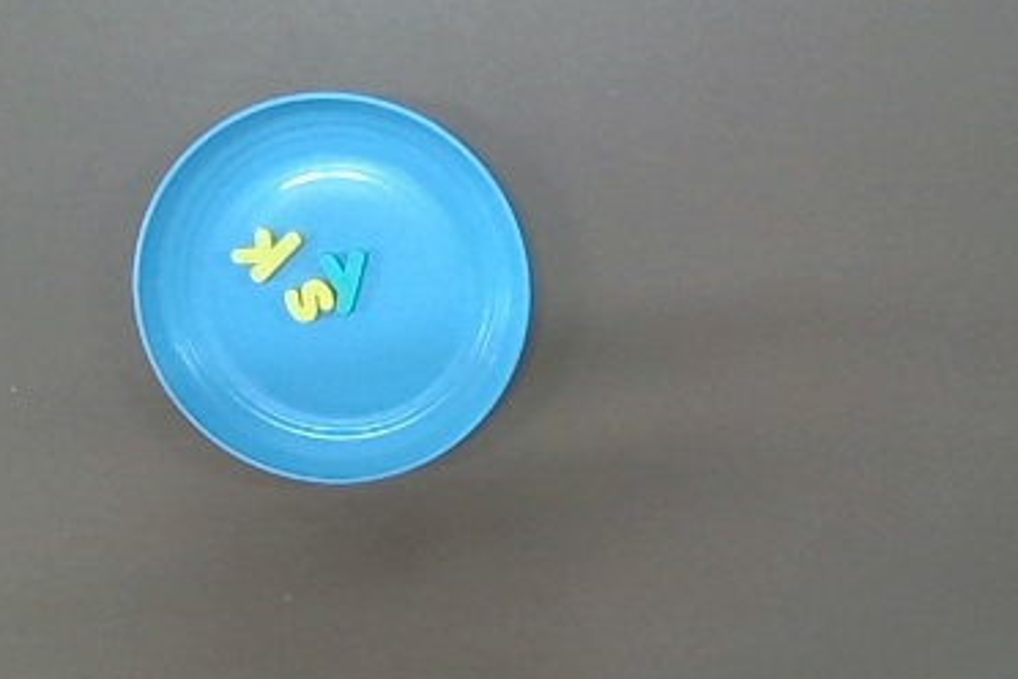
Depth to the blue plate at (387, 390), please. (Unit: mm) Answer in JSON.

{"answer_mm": 556}

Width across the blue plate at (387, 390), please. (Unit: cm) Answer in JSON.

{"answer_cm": 19.9}

